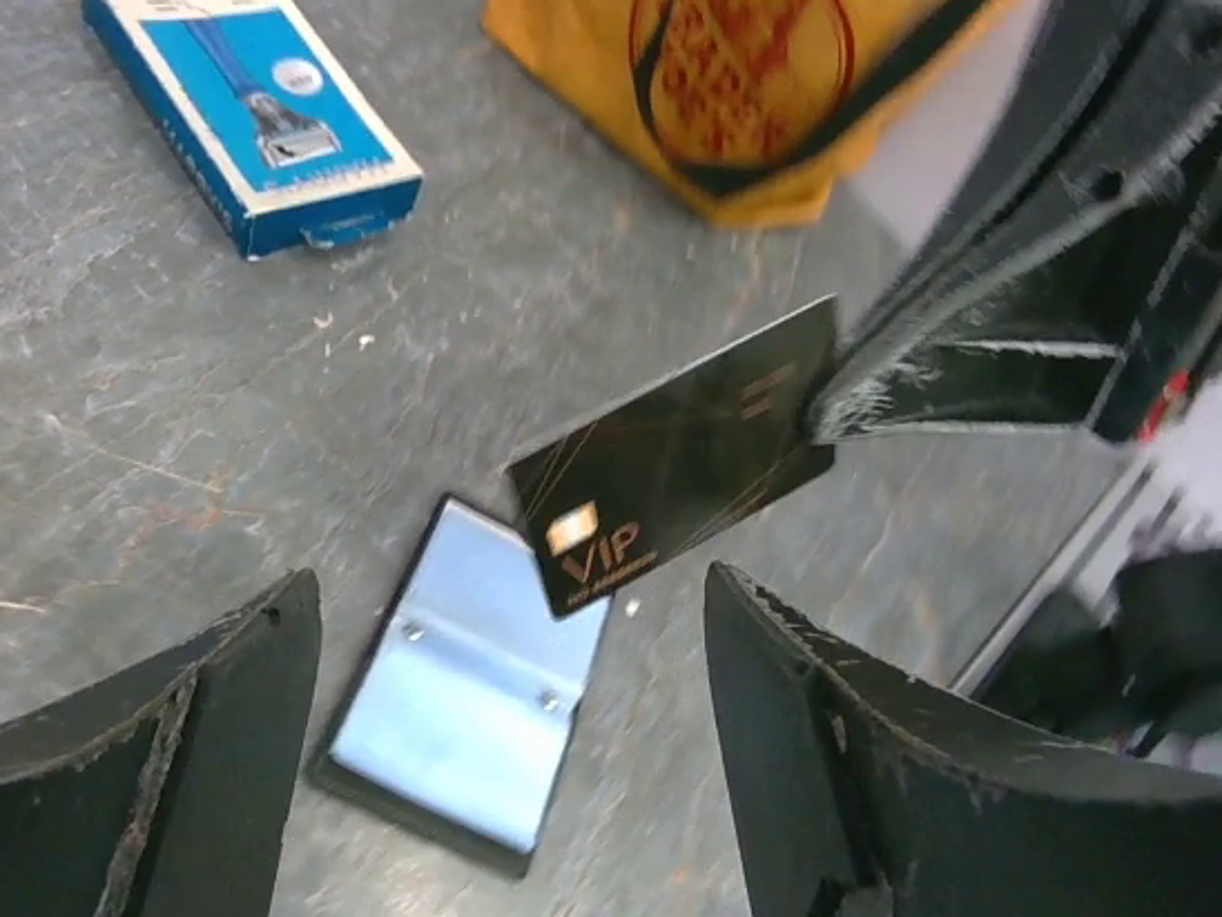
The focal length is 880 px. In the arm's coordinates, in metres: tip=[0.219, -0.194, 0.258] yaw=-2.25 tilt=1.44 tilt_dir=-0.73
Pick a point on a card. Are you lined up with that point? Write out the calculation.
Card: at (650, 478)
Spot straight below the gripper: (271, 843)
Gap right in the image ≈ 0.042 m
Gap up in the image ≈ 0.044 m
Image right, in the arm's axes = (cos(yaw), sin(yaw)) = (cos(-2.25), sin(-2.25)) = (-0.628, -0.778)
Image up, in the arm's axes = (-sin(yaw), cos(yaw)) = (0.778, -0.628)
Move = gap right × image right + gap up × image up = 0.042 × (-0.628, -0.778) + 0.044 × (0.778, -0.628) = (0.008, -0.060) m
New position = tip + move = (0.219, -0.194) + (0.008, -0.060) = (0.227, -0.254) m
Length of the move = √(0.008² + (-0.060)²) = 0.061 m
Lined up (within 0.02 m)? 0.061 ≥ 0.02, so no
